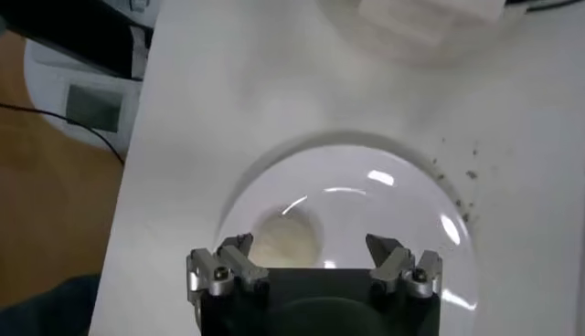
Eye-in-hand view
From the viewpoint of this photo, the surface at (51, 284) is 1.136 metres away.
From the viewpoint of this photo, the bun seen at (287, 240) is 0.353 metres away.
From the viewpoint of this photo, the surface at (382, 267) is 0.163 metres away.
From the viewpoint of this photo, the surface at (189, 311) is 0.369 metres away.
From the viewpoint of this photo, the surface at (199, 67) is 0.392 metres away.
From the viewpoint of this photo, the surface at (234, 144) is 0.386 metres away.
